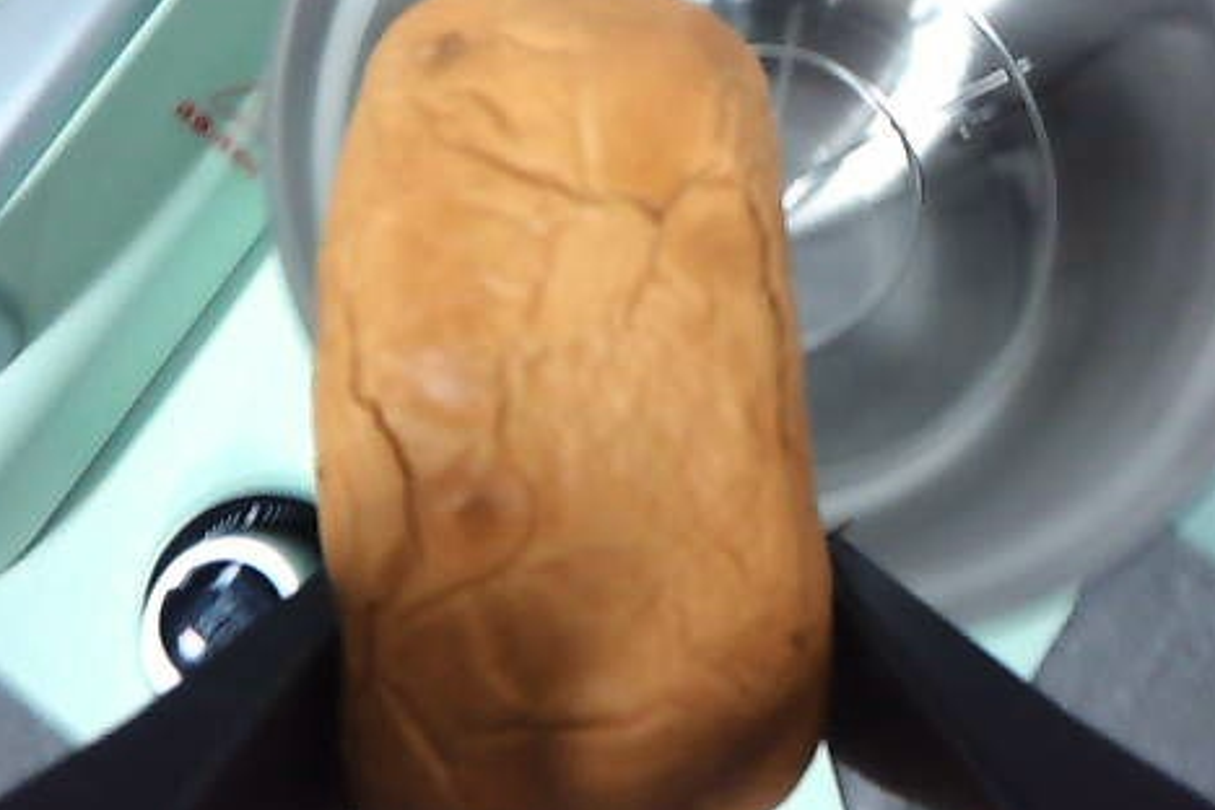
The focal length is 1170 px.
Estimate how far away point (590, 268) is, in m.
0.103
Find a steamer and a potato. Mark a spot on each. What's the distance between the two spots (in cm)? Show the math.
Steamer: pixel (959, 123), depth ≈ 22.4 cm
Potato: pixel (569, 434), depth ≈ 9.8 cm
Gap in the image plane ≈ 8.5 cm
Depth gap = 22.4 - 9.8 = 12.6 cm
Total distance = √(gap in the image plane² + depth gap²) = √(8.5² + 12.6²) = 15.2 cm
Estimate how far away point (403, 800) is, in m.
0.093
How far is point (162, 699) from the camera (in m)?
0.089
